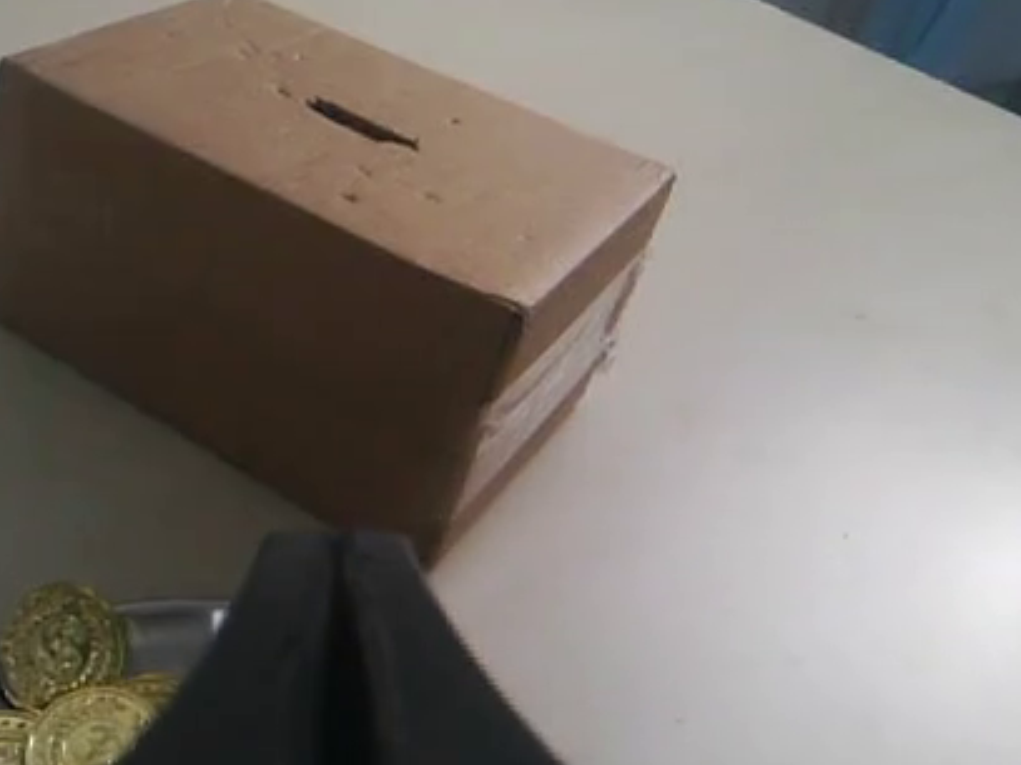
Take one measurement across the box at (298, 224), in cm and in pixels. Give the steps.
Physical span ≈ 16.1 cm
Edges: (206, 445), (371, 49)
Apparent span = √((371 - 206)² + (445 - 49)²) = 429 px
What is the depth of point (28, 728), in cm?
30.5
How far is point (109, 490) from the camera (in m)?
0.394
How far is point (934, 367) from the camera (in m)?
0.555
